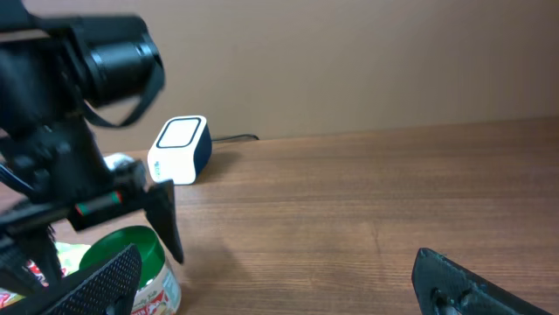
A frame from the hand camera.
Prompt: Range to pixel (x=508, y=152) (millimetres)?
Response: It's roughly 455 mm from the lens.

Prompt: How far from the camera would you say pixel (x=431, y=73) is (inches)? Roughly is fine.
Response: 21 in from the camera.

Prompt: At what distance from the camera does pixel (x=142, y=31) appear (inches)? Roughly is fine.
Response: It's about 9 in away.

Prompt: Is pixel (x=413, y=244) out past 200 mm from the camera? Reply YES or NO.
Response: YES

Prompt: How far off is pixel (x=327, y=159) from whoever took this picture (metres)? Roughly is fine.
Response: Maybe 0.51 m.

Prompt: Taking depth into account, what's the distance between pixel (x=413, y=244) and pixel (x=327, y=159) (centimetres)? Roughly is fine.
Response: Around 22 cm.

